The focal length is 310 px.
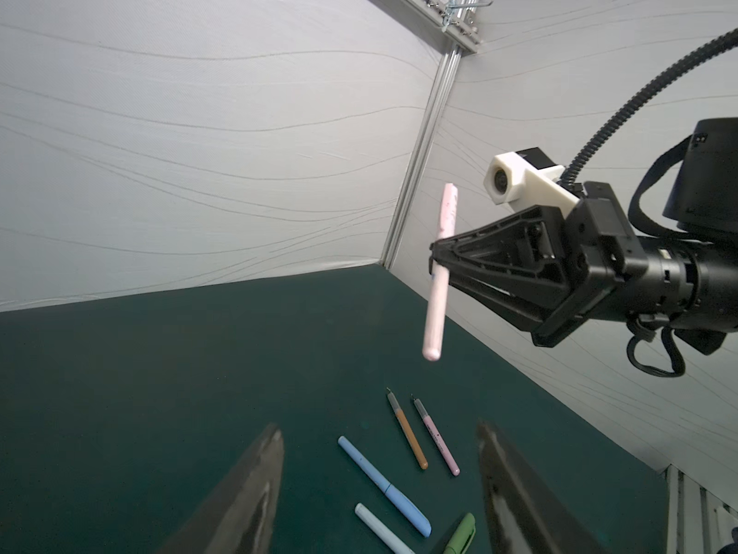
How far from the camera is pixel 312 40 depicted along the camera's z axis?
0.53 meters

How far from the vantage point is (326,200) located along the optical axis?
0.71 m

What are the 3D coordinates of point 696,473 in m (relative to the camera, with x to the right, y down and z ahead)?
(0.555, 0.311, 0.520)

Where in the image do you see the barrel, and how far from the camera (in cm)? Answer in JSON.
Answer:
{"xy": [435, 316], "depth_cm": 19.0}

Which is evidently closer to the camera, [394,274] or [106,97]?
[106,97]

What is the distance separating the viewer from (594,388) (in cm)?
60.8

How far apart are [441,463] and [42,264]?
607 mm

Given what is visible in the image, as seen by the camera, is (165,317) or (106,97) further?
(165,317)

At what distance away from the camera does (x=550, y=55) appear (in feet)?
1.98

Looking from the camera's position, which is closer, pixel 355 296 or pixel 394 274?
pixel 355 296

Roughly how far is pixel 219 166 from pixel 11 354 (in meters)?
0.35

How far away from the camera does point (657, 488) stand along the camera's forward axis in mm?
488

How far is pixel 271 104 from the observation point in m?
0.53

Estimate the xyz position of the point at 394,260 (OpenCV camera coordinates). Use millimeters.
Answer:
(80, -51, 954)

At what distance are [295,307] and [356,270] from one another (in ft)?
0.85

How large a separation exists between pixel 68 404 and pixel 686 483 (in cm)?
89.5

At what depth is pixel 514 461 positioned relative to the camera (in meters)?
0.08

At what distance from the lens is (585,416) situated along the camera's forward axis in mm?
626
